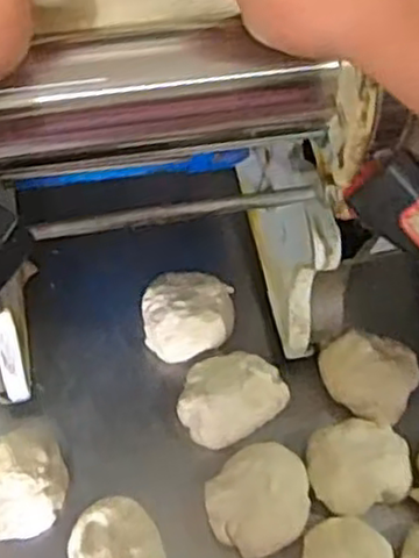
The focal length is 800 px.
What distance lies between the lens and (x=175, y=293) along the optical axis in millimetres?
642

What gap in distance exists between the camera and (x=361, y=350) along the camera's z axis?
2.060 ft

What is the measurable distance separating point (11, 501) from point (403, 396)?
0.977 ft

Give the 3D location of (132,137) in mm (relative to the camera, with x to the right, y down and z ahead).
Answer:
(-42, -76, 430)

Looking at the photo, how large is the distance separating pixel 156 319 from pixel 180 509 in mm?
145

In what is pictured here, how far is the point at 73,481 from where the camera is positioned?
60.6 cm

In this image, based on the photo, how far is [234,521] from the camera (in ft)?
1.880

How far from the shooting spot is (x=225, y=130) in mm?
435

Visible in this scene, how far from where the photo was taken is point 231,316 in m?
0.654

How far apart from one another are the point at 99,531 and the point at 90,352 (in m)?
0.148

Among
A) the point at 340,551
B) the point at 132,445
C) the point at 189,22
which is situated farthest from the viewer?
the point at 132,445

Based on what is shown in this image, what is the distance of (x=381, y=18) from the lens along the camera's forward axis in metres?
0.279

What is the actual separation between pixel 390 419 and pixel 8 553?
0.294m

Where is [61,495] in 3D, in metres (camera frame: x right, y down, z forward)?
(-0.107, 0.156, 0.585)

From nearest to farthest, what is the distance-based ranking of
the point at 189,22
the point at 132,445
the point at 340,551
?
the point at 189,22
the point at 340,551
the point at 132,445

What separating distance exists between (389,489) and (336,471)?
3.9 centimetres

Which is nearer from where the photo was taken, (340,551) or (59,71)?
(59,71)

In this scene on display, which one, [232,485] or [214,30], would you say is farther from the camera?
[232,485]

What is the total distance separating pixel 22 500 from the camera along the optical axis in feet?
1.870

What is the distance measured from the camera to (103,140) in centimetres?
42.5

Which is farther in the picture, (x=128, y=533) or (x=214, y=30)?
(x=128, y=533)

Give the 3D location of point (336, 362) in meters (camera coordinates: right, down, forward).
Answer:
(0.098, 0.064, 0.634)

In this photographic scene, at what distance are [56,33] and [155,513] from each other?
1.189ft
